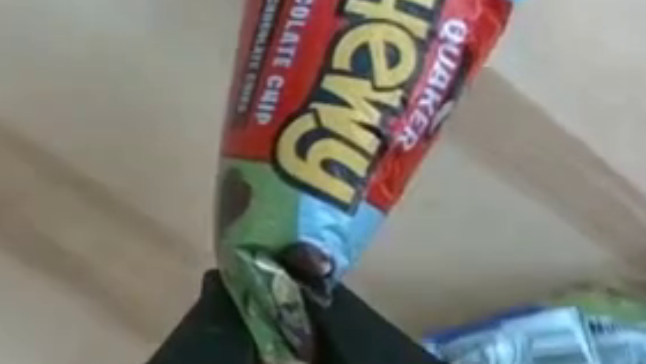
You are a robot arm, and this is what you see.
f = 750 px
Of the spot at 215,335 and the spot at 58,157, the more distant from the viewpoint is the spot at 58,157.
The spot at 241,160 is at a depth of 0.087 m.
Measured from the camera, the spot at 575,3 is 0.185 m away.
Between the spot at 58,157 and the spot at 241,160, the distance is 0.091 m.
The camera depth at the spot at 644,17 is 0.189 m.
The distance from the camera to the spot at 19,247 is 0.164 m.
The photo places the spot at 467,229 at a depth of 0.187 m.
